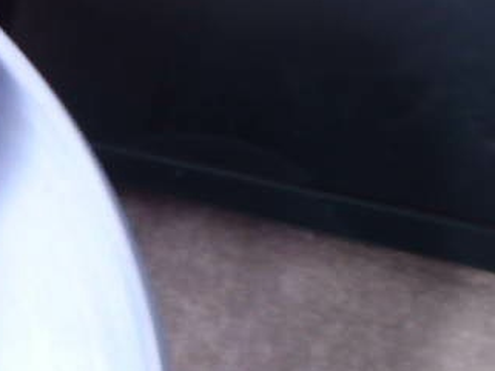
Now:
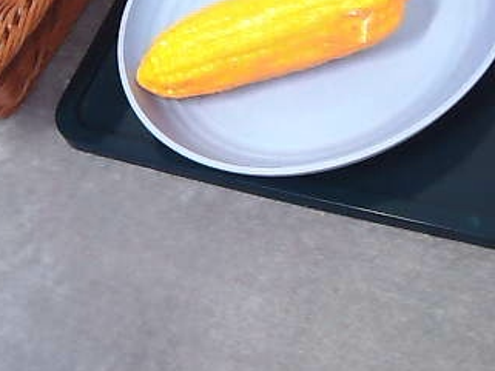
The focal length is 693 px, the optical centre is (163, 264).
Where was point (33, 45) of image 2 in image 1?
out of view
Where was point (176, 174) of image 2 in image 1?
hidden
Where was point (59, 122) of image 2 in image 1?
out of view
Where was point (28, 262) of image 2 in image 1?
out of view
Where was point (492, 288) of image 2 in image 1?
out of view
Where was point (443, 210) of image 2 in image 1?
out of view
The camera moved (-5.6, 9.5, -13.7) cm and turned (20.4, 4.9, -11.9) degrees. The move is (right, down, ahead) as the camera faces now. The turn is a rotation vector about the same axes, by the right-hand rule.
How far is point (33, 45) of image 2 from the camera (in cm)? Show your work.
Match in image 1: out of view, so can't triangulate
Depth ≈ 40.7 cm
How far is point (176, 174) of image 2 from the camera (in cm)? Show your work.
Match in image 1: hidden, so can't triangulate
Depth ≈ 37.1 cm
